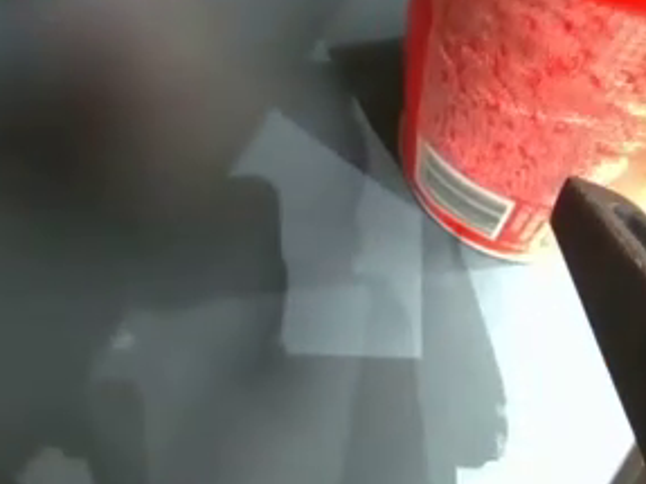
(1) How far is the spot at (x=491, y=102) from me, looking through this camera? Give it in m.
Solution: About 0.122 metres.
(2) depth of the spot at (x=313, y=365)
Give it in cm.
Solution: About 18.7 centimetres.
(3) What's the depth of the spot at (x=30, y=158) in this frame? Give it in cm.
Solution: About 20.9 centimetres.
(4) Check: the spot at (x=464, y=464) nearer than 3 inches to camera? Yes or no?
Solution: No.
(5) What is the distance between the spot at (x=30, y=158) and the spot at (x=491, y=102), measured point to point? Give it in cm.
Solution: About 14.2 centimetres.
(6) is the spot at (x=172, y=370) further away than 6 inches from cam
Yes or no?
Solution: Yes.
